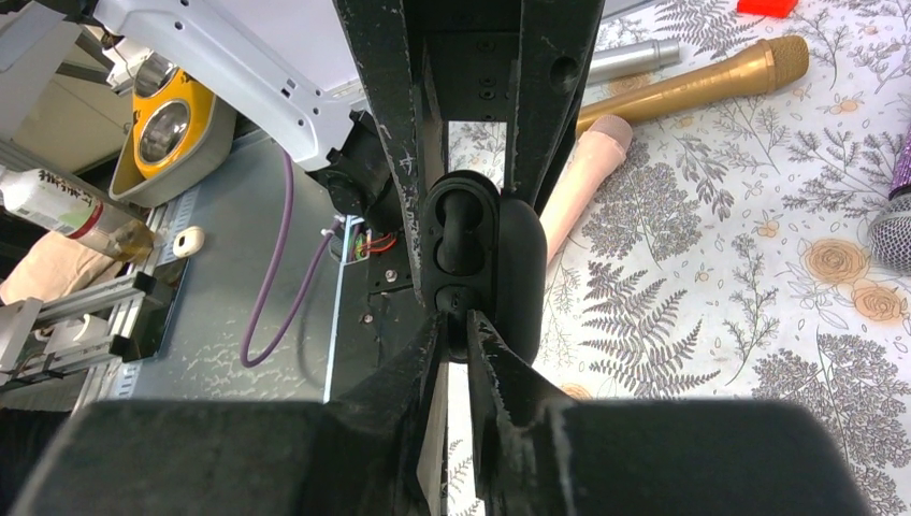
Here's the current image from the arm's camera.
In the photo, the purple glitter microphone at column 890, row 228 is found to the right of the gripper.
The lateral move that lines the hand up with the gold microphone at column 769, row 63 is 11.0 in to the right.
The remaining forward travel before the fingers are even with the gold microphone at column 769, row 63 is 12.7 in.
